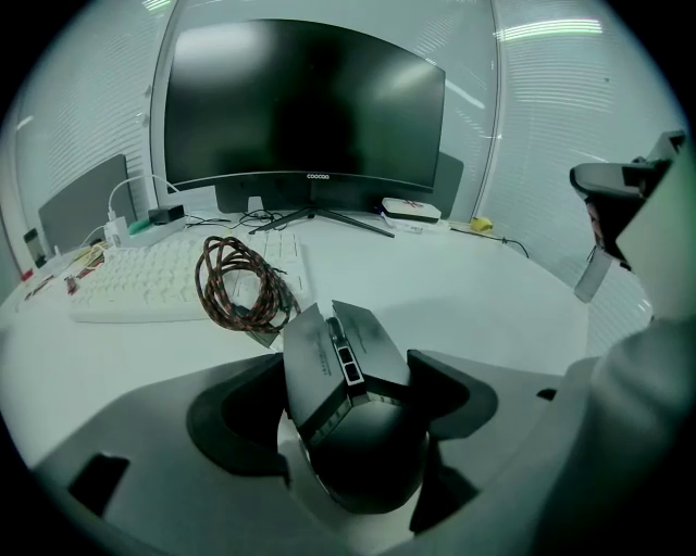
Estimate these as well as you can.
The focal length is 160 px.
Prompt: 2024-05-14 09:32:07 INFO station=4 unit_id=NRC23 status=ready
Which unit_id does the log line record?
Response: NRC23

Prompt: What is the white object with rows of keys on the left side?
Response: It is a computer keyboard.

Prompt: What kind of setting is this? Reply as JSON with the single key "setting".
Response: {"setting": "office desk"}

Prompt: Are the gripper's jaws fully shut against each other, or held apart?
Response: Held apart, around an object

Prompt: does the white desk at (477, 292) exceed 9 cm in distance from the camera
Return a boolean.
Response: True

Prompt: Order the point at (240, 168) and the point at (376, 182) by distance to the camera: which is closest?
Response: The point at (240, 168)

